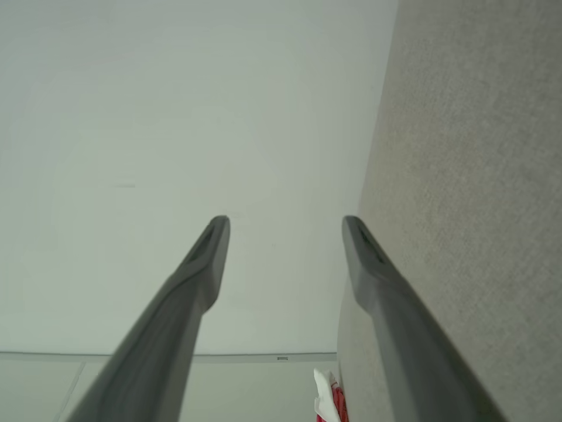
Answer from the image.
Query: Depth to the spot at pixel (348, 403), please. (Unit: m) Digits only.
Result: 0.566
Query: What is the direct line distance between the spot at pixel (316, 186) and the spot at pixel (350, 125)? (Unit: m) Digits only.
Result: 0.161
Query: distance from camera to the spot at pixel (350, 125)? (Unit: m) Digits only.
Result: 0.593
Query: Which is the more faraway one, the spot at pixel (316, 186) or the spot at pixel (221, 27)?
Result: spot at pixel (316, 186)
